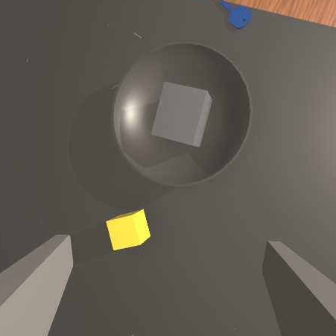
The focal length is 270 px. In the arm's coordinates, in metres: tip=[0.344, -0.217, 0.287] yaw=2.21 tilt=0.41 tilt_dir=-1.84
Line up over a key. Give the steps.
Key: at (237, 15)
Where the gripper would land: (220, 184)
Gap right in the image ≈ 0.014 m
Gap up in the image ≈ 0.225 m
Image right, in the arm's axes = (cos(yaw), sin(yaw)) = (cos(2.21), sin(2.21)) = (-0.597, 0.803)
Image up, in the arm's axes = (-sin(yaw), cos(yaw)) = (-0.803, -0.597)
Move = gap right × image right + gap up × image up = 0.014 × (-0.597, 0.803) + 0.225 × (-0.803, -0.597) = (-0.189, -0.123) m
New position = tip + move = (0.344, -0.217) + (-0.189, -0.123) = (0.155, -0.340) m
Length of the move = √((-0.189)² + (-0.123)²) = 0.225 m
Lined up before moving (within 0.02 m)? 0.225 ≥ 0.02, so no
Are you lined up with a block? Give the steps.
Block: at (182, 114)
Where the gripper would land: (220, 184)
Gap right in the image ≈ -0.043 m
Gap up in the image ≈ 0.087 m
Image right, in the arm's axes = (cos(yaw), sin(yaw)) = (cos(2.21), sin(2.21)) = (-0.597, 0.803)
Image up, in the arm's axes = (-sin(yaw), cos(yaw)) = (-0.803, -0.597)
Move = gap right × image right + gap up × image up = -0.043 × (-0.597, 0.803) + 0.087 × (-0.803, -0.597) = (-0.044, -0.086) m
New position = tip + move = (0.344, -0.217) + (-0.044, -0.086) = (0.300, -0.303) m
Length of the move = √((-0.044)² + (-0.086)²) = 0.097 m
Lined up (within 0.02 m)? 0.097 ≥ 0.02, so no
